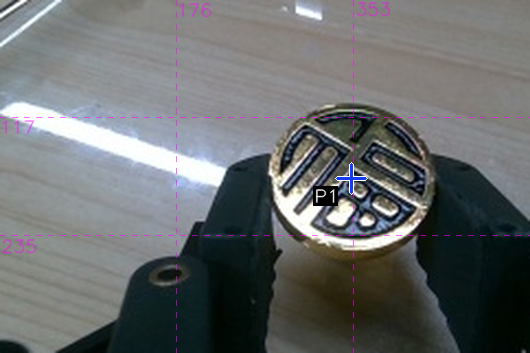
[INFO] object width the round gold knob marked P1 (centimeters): 3.0
